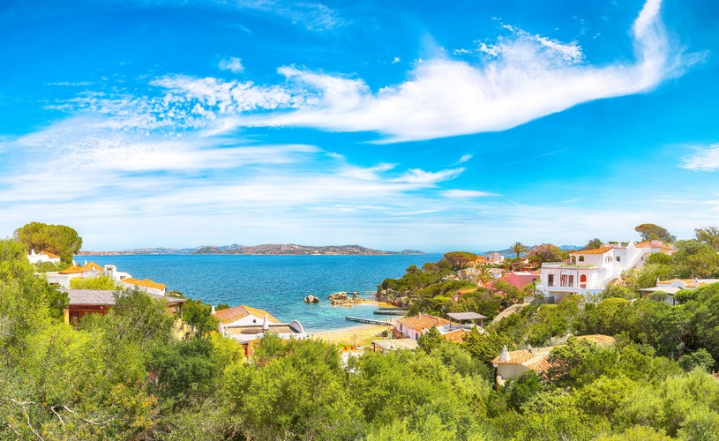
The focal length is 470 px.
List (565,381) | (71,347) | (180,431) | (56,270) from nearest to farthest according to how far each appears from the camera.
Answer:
(180,431) < (71,347) < (565,381) < (56,270)

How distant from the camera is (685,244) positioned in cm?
5075

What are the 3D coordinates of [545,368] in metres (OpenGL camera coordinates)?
(9.33, -7.40, -23.61)

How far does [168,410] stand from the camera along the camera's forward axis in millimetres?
15570

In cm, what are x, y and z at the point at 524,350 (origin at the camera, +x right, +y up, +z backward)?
(1022, -806, -2920)

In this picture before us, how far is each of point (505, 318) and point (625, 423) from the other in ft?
94.9

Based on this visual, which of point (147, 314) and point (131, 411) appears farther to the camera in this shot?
point (147, 314)

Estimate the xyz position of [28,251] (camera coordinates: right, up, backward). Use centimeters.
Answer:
(-4460, -422, -6353)

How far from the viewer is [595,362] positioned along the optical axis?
19.8m

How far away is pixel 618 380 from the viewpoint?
54.9 feet

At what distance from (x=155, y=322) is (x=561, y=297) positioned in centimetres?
3768

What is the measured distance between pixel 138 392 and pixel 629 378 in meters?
17.5

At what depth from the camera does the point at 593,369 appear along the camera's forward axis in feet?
64.8

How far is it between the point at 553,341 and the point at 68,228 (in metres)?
70.9

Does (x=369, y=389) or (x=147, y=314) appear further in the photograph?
(x=147, y=314)

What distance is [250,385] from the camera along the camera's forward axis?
14.9 meters

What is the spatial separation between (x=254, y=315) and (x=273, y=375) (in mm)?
22780

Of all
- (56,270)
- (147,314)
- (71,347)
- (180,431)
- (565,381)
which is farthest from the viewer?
(56,270)

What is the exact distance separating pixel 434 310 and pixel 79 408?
53649mm

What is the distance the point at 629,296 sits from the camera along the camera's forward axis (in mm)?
39281

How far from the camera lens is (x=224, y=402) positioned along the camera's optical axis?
15859mm

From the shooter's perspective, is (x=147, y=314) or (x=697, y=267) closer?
(x=147, y=314)

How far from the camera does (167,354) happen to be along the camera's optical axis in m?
17.4
